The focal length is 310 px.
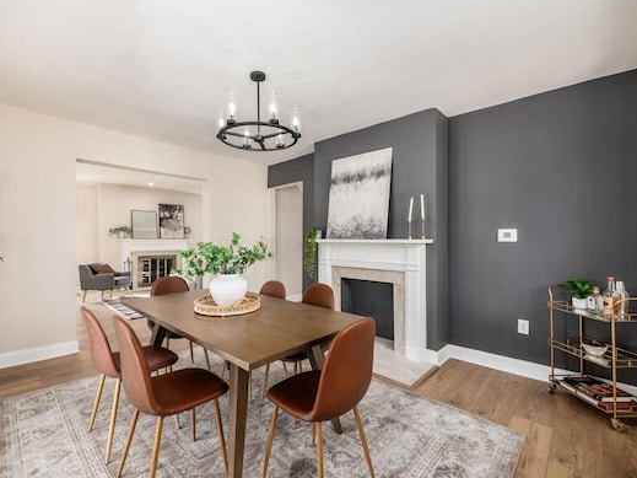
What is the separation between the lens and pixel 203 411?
6.90 feet

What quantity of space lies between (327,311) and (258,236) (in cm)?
334

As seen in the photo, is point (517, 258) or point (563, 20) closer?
point (563, 20)

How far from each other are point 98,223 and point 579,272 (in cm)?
831

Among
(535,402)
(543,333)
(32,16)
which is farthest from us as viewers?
(543,333)

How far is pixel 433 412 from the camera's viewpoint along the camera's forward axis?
2216 mm

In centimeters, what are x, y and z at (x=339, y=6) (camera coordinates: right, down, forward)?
(10, -127, 176)

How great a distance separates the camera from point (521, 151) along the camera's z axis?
9.89 feet

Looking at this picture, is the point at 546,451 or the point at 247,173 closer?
the point at 546,451

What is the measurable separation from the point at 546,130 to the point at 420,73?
1301 millimetres

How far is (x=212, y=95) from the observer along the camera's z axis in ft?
8.78

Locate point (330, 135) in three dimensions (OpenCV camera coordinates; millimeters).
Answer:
(127, -1265, 3882)

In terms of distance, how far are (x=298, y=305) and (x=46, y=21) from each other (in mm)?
2353

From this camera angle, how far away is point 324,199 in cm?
404

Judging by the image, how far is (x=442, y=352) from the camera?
3.18m

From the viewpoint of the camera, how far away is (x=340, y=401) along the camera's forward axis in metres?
1.31

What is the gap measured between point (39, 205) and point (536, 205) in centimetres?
474

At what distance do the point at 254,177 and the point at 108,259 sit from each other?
179 inches

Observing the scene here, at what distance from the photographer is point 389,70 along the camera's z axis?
2.44m

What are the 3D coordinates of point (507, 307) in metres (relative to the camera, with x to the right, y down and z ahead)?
(1.75, 0.65, 3.05)

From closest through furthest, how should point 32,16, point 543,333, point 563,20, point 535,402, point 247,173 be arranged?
point 32,16 → point 563,20 → point 535,402 → point 543,333 → point 247,173

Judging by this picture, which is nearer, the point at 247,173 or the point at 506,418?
the point at 506,418

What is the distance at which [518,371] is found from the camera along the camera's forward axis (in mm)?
2943
